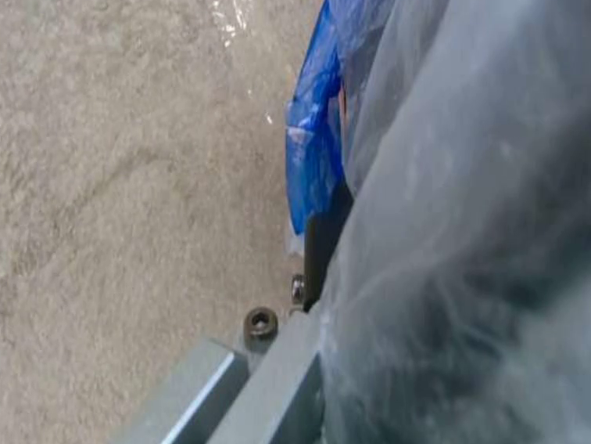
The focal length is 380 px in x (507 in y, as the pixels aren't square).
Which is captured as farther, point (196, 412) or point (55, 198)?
point (55, 198)

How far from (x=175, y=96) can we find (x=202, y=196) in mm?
65

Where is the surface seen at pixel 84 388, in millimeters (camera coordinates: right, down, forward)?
(-151, 89, 285)

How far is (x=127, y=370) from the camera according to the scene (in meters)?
0.290

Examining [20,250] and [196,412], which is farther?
[20,250]

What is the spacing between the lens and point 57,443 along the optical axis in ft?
0.916

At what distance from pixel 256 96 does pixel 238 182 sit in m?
0.058

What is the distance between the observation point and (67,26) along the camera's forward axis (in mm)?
301

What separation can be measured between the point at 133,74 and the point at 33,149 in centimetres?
8.2

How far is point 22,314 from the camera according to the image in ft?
0.925

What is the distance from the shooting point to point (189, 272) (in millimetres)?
303

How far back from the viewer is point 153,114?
1.008 feet

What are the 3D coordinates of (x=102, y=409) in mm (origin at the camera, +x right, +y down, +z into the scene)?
(-139, 101, 285)

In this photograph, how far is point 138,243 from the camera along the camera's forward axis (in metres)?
0.299

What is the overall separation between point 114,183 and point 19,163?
0.065 meters

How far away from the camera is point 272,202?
31.8 centimetres

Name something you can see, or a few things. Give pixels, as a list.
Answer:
- clear bag (507,222)
